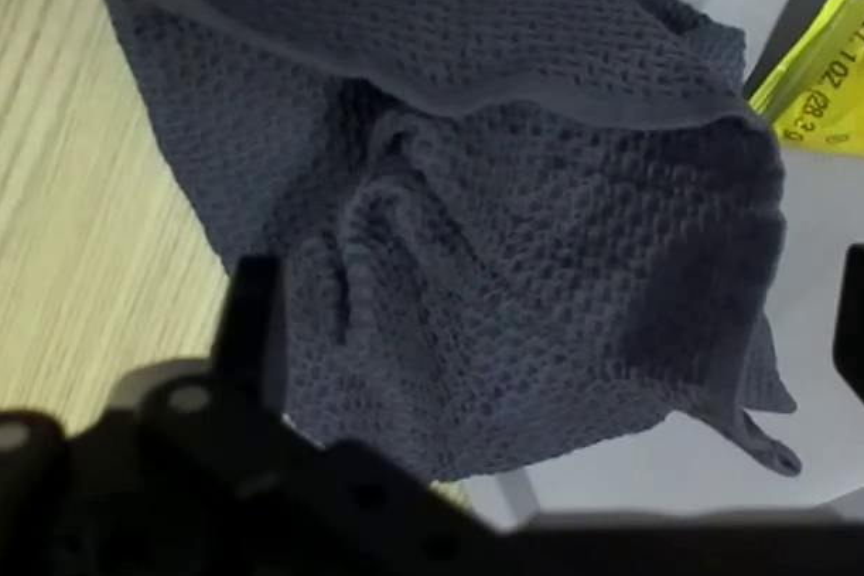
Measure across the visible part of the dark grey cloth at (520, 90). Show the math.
Real size: about 14.7 cm
Opposite edges: (209, 239), (690, 9)
Size in pixels = sqrt((690 - 209)^2 + (239 - 9)^2) = 533 px
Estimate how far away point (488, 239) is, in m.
0.253
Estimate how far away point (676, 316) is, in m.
0.258
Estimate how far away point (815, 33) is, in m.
0.295
